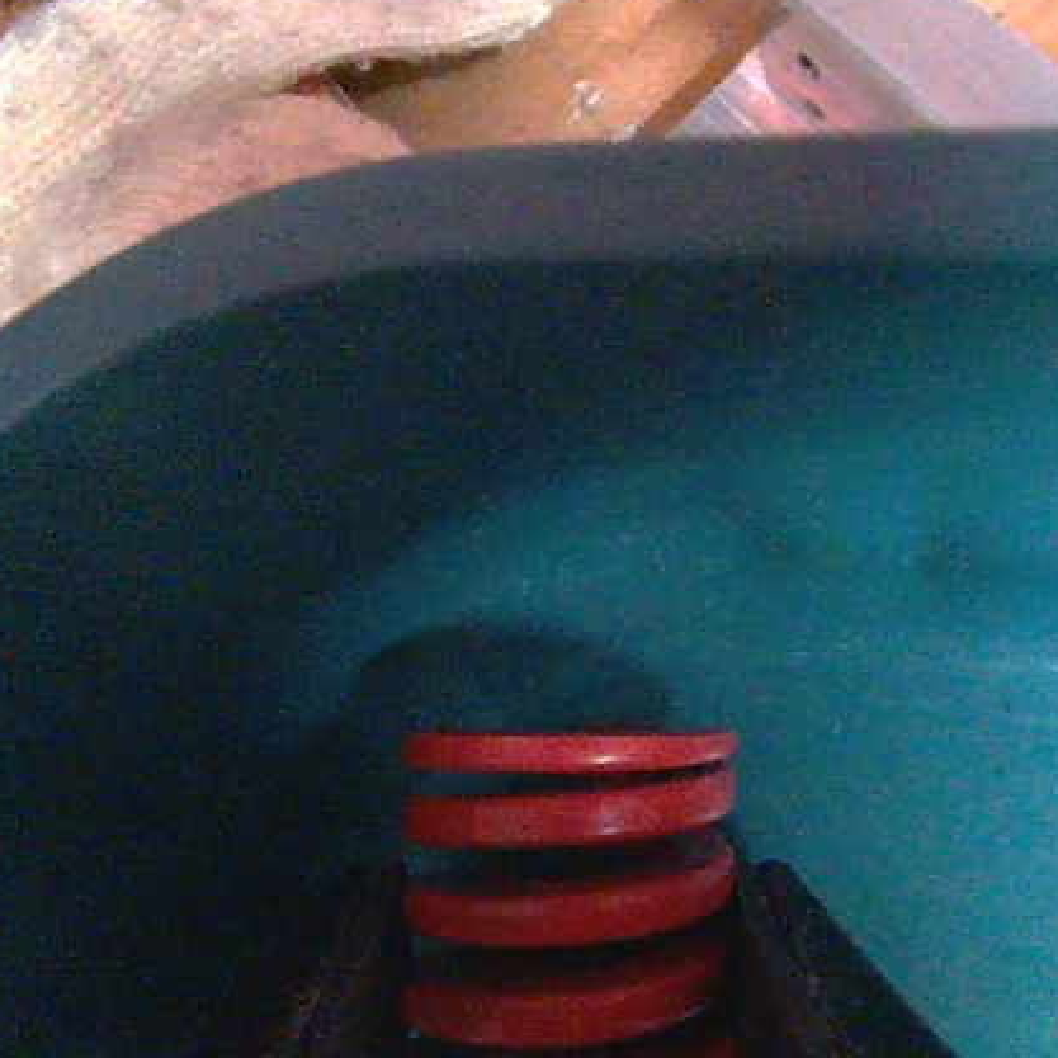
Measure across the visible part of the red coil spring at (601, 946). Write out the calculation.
Physical size ≈ 2.4 cm
Edge pixels: (437, 946), (724, 946)
Size in pixels = 724 - 437 = 287 px
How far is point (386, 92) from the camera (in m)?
0.118
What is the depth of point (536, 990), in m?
0.075
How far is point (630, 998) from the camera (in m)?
0.075
